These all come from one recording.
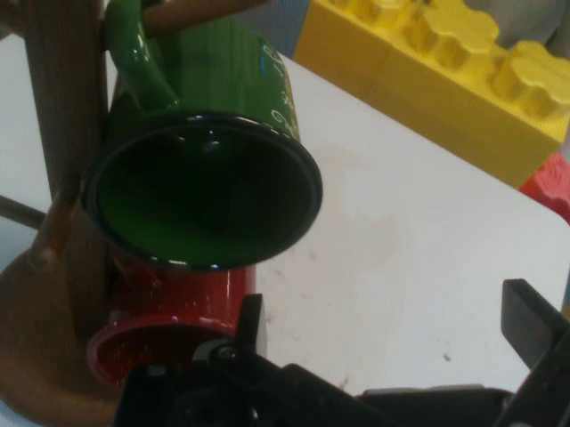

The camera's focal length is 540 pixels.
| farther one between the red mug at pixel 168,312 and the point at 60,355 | The point at 60,355 |
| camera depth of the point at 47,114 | 0.199 metres |
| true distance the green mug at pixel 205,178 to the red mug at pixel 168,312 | 0.072 metres |
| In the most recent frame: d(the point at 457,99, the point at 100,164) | 0.781 metres |
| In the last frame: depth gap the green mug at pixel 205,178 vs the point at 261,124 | 0.081 metres |
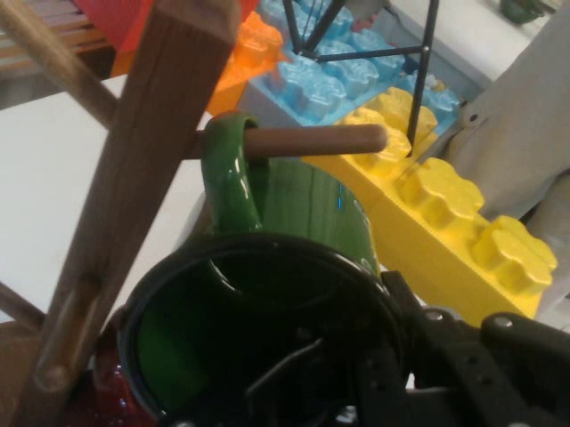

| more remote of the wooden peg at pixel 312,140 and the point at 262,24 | The point at 262,24 |
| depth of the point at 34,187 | 0.465 metres |
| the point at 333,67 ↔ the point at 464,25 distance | 0.602 metres |
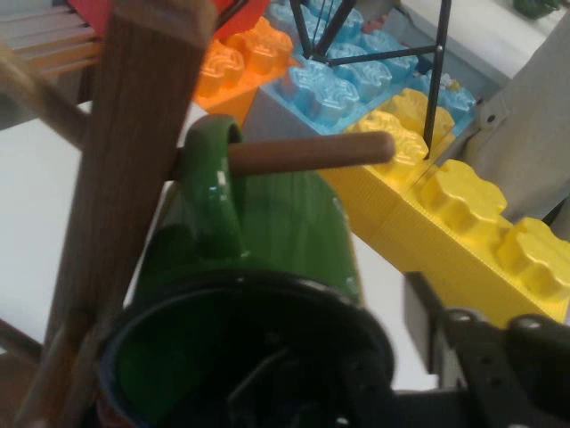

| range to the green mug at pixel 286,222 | 0.161 metres |
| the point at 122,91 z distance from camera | 0.127 metres |
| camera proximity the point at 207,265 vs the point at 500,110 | The point at 207,265 |
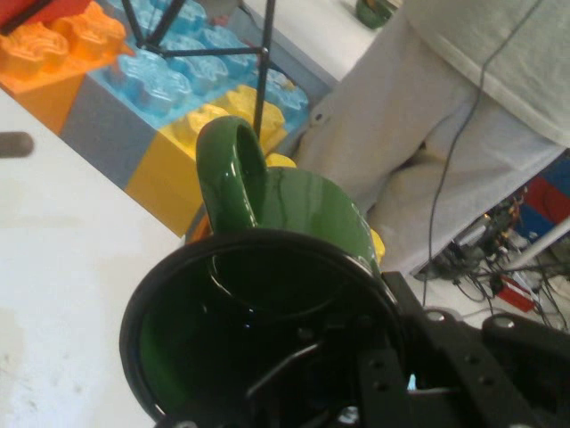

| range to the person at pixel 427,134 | 1.075 metres |
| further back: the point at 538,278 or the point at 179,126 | The point at 538,278 |
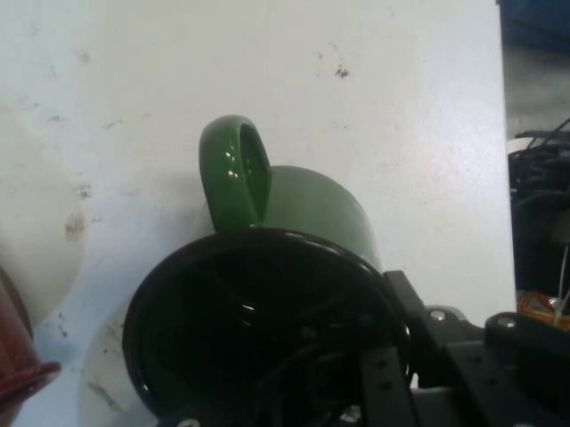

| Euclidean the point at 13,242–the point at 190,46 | 0.144 metres |
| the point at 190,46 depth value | 0.296 metres |
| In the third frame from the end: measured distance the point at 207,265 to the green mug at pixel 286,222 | 0.029 metres |
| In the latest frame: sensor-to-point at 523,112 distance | 0.840 metres |
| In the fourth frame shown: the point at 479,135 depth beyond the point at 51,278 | 0.514 metres |
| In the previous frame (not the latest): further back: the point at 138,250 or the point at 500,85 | The point at 500,85 |
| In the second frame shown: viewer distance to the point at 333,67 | 1.036 metres |
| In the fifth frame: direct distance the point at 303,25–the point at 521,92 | 0.654 metres |
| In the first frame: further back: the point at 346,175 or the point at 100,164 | The point at 346,175 |
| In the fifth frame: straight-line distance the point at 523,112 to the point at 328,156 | 0.657 metres |
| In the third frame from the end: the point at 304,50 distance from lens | 0.970 metres |
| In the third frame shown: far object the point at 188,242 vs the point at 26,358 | The point at 26,358 |
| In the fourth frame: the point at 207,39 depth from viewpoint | 1.193 metres |
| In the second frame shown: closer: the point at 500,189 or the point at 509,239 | The point at 509,239 |
